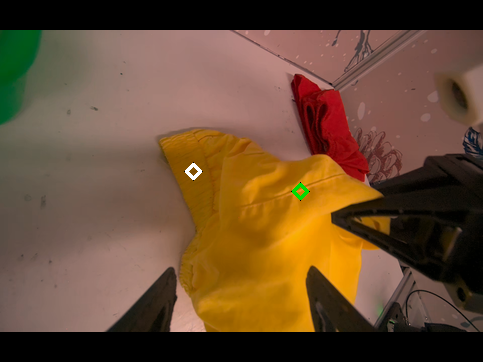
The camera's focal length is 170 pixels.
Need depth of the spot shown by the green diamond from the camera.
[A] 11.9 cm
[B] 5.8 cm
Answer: A
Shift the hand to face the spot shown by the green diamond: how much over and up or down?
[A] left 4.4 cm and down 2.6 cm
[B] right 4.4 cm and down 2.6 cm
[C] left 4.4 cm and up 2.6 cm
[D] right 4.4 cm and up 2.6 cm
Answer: D
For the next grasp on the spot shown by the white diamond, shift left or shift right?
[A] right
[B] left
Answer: B
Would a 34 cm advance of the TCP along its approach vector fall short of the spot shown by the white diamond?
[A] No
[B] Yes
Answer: A
